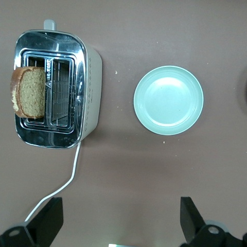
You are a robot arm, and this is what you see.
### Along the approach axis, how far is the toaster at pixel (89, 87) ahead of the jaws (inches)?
11.7in

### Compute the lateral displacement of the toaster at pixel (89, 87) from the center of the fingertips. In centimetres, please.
9.2cm to the left

